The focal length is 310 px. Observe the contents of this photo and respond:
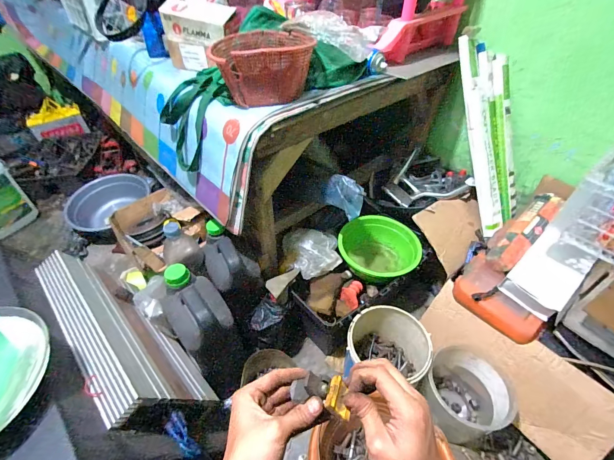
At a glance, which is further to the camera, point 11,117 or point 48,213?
point 11,117

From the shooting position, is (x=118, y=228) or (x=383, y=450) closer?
(x=383, y=450)

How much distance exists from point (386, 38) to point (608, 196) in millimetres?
545

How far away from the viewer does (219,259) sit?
0.703 meters

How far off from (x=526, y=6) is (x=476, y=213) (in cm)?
51.3

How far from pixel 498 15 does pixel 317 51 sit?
51.5cm

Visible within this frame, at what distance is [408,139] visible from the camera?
3.154 feet

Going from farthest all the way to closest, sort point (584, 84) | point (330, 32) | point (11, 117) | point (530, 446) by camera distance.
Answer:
point (11, 117)
point (584, 84)
point (530, 446)
point (330, 32)

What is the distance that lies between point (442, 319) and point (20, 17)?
1.962 m

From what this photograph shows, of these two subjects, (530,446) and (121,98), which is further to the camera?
(121,98)

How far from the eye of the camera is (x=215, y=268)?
0.703m

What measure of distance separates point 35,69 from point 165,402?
1.773m

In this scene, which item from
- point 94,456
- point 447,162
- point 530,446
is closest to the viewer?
point 94,456

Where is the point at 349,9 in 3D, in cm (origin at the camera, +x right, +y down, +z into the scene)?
(10.7, -55.7, 78.0)

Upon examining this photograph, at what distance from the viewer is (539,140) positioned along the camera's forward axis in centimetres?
84.5

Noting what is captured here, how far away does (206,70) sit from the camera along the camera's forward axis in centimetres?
70.3

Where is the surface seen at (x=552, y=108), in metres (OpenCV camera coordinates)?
(0.633, -0.315, 0.797)

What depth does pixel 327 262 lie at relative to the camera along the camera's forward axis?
0.761m

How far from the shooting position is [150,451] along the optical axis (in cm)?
45.6

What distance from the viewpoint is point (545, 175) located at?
85.7 cm

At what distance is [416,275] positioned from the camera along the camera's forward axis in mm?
821

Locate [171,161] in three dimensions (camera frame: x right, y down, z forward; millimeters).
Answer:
(-329, -166, 750)

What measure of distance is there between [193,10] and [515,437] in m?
1.200
